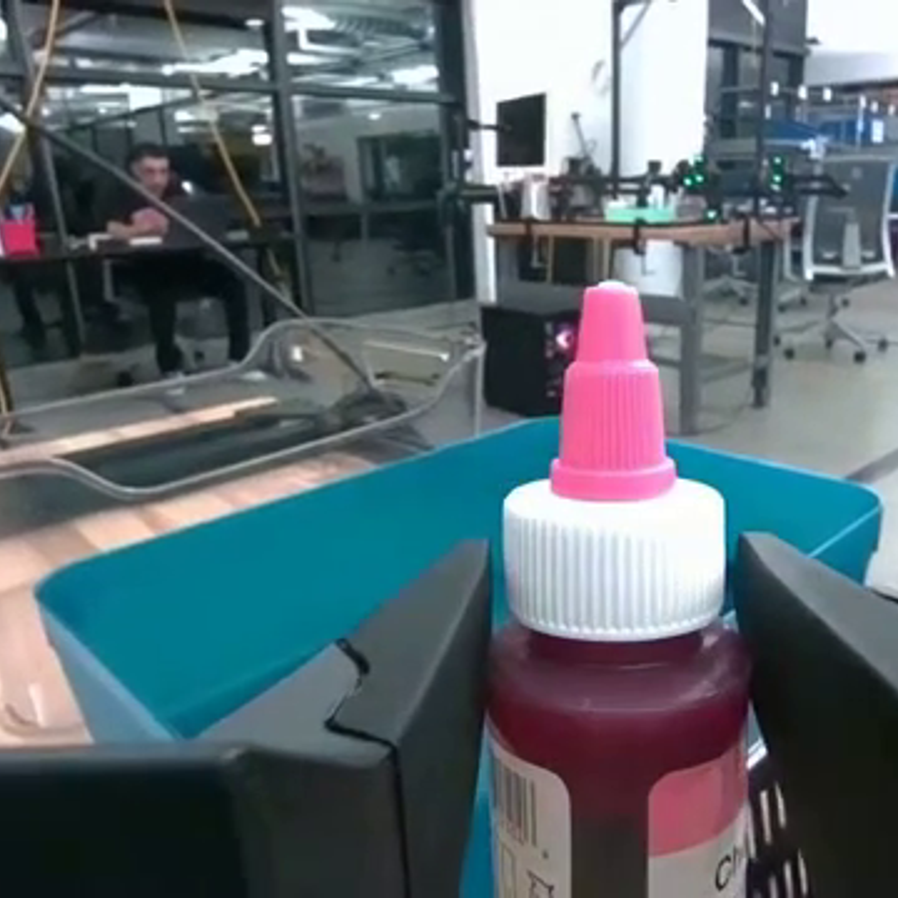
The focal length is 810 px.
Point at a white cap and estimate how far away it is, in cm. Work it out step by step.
Position in the image: (612, 562)
Edge pixels: (505, 560), (724, 560)
Span in pixels = 724 - 505 = 219 px
True span: about 2.6 cm
Depth = focal length * true span / span in pixels = 810 * 2.6 / 219 = 9.6 cm
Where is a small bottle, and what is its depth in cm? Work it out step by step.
Position in the image: (617, 702)
Edge pixels: (507, 589), (722, 589)
Span in pixels = 722 - 507 = 215 px
True span: about 2.5 cm
Depth = focal length * true span / span in pixels = 810 * 2.5 / 215 = 9.4 cm
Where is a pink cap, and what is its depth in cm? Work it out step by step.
Position in the image: (612, 465)
Edge pixels: (613, 283), (613, 500)
Span in pixels = 500 - 283 = 217 px
True span: about 2.6 cm
Depth = focal length * true span / span in pixels = 810 * 2.6 / 217 = 9.7 cm
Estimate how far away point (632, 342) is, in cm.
9.6
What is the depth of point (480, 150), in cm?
464.4
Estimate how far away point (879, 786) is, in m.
0.070
